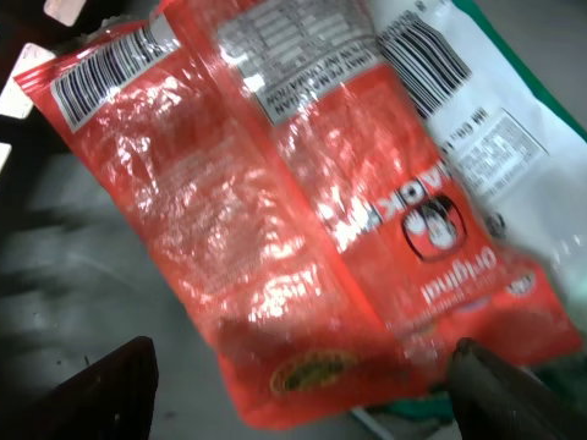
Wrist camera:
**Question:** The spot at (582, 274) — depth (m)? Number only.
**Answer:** 0.133

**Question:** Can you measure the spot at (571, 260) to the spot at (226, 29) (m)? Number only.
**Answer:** 0.135

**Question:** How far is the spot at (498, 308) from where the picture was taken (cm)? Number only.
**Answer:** 12.5

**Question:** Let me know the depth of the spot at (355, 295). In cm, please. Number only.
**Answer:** 11.6

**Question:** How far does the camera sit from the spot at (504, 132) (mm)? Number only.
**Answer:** 133

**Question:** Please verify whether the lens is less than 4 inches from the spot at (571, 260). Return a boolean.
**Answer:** false

